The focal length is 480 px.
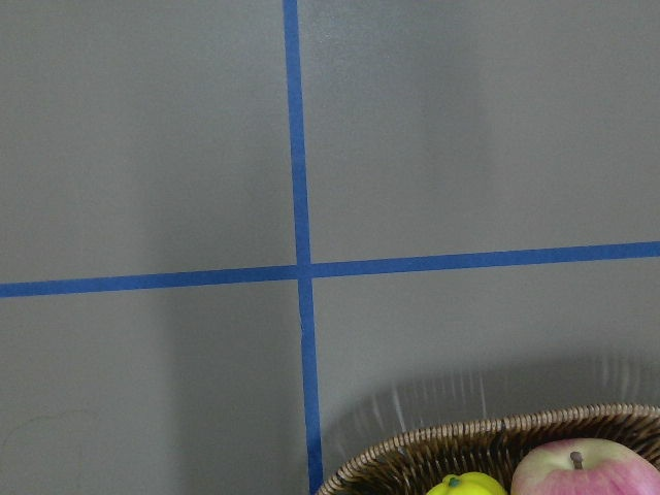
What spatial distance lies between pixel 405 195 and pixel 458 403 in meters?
0.148

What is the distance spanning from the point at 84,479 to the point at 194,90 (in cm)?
29.1

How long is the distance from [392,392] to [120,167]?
0.251 metres

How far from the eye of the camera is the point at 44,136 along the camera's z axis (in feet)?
1.134

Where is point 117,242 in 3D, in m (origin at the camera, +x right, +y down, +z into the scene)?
(-0.153, -0.002, 0.342)

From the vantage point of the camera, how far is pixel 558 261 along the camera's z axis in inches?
12.84

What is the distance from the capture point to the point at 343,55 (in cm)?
33.5

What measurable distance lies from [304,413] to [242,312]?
0.083 m

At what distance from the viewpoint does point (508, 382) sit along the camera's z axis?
1.071 ft

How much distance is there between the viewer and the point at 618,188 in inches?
12.77

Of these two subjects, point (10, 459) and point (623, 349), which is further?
point (10, 459)

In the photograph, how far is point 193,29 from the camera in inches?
13.41

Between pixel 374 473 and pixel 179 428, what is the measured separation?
0.461 ft

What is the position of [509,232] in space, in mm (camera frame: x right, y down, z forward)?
(124, -9, 328)

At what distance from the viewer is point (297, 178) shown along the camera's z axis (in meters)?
0.336

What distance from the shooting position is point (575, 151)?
32.6 centimetres

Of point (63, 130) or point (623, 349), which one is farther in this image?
point (63, 130)

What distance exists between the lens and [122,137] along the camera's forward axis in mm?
343

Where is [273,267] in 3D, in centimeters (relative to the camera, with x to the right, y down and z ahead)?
(-4.0, 1.5, 33.6)

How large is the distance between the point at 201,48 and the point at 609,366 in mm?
361
